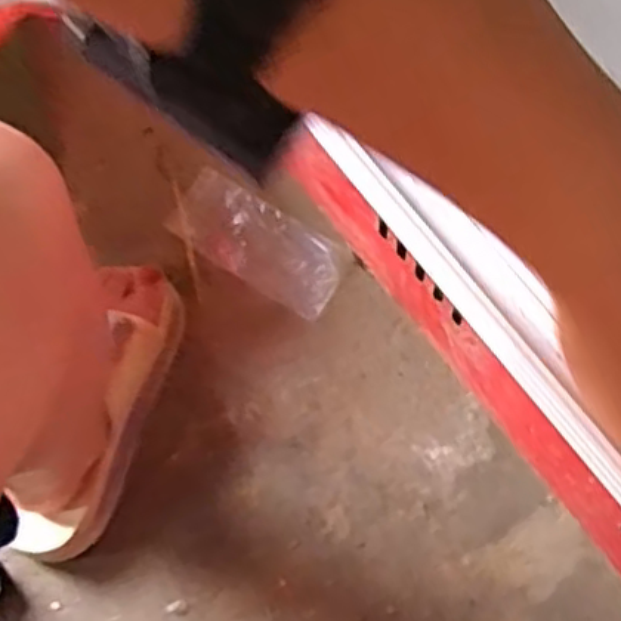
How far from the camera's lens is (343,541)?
0.73 meters

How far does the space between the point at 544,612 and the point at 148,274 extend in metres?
0.45

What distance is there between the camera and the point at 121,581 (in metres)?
0.75

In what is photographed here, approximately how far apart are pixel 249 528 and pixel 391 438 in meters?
0.15

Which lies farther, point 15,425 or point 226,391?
point 226,391

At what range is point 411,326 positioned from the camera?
30.61 inches

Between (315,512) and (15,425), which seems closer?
(15,425)

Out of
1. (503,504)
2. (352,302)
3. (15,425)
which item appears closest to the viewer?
(15,425)

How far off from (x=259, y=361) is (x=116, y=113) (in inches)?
10.90

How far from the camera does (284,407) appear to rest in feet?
2.50

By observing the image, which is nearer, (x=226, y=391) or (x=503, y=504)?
(x=503, y=504)

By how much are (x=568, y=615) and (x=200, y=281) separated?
0.44 meters

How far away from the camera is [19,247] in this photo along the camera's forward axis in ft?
1.26

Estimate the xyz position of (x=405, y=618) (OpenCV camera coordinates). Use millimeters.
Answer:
(83, 265, 713)

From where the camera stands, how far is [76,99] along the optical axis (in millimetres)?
827

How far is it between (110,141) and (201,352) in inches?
9.24

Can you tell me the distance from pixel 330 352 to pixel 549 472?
262 mm

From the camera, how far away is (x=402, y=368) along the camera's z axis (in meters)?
0.77

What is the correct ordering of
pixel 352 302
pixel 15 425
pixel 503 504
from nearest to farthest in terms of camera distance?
pixel 15 425 → pixel 503 504 → pixel 352 302

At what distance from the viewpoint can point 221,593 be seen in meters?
0.74

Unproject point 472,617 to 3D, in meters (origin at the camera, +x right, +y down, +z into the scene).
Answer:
(0.138, 0.262, 0.698)

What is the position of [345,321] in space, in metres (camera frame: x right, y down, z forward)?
(0.034, 0.011, 0.782)

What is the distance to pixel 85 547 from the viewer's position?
0.74 m
